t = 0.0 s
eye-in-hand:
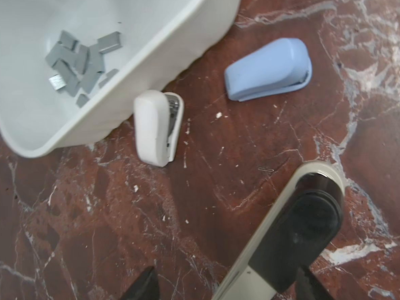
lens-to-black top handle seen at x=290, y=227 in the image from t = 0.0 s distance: 11.9 centimeters.
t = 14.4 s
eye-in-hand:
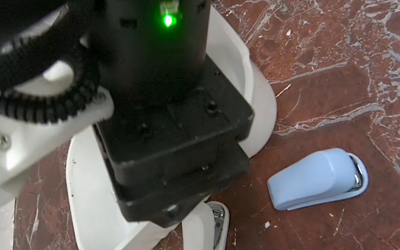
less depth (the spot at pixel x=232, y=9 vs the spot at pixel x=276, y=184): The spot at pixel x=276, y=184.
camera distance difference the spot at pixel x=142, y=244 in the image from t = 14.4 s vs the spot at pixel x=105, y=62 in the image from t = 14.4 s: 16.0 centimeters.
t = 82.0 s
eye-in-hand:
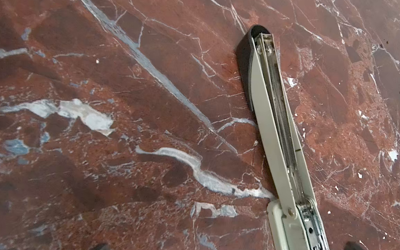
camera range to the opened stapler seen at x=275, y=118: 18.0 centimeters.
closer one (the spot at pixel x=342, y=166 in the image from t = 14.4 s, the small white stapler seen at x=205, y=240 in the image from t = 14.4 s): The spot at pixel x=342, y=166 in the image from t = 14.4 s.
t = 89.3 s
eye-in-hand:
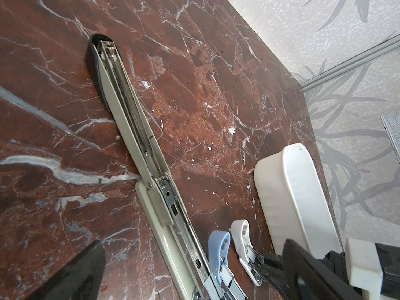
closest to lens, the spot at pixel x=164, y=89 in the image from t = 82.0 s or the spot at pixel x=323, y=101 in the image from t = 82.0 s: The spot at pixel x=164, y=89 in the image from t = 82.0 s.
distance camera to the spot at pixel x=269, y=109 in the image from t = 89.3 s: 48.7 centimeters.
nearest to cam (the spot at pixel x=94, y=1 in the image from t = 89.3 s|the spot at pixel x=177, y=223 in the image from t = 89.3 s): The spot at pixel x=177, y=223 in the image from t = 89.3 s.
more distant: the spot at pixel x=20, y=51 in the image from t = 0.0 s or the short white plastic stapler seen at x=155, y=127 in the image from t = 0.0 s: The spot at pixel x=20, y=51 in the image from t = 0.0 s.
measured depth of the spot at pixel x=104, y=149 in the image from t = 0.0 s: 26.2 centimeters.
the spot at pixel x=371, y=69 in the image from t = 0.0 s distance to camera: 14.3 centimeters.
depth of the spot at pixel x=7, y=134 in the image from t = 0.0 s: 22.3 centimeters.
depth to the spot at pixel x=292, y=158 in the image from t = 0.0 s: 17.0 centimeters.
